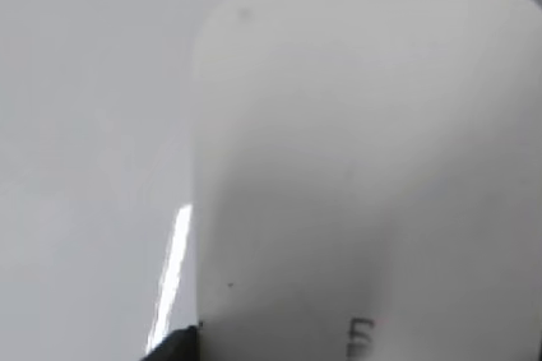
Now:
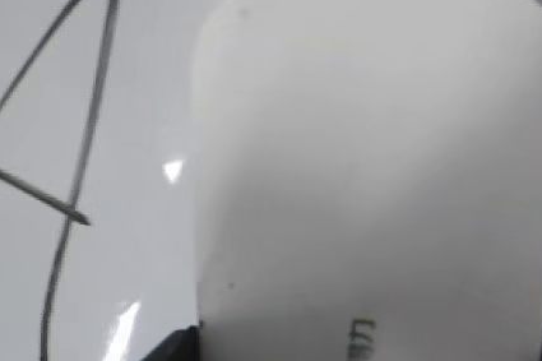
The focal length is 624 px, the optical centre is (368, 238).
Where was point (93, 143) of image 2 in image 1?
out of view
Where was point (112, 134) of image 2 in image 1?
out of view
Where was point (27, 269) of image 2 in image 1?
out of view
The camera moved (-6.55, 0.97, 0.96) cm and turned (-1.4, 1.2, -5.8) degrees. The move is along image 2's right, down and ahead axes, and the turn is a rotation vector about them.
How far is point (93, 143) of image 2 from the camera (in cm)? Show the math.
Match in image 1: out of view, so can't triangulate
Depth ≈ 15.7 cm
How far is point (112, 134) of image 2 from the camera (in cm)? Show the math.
Match in image 1: out of view, so can't triangulate
Depth ≈ 15.5 cm
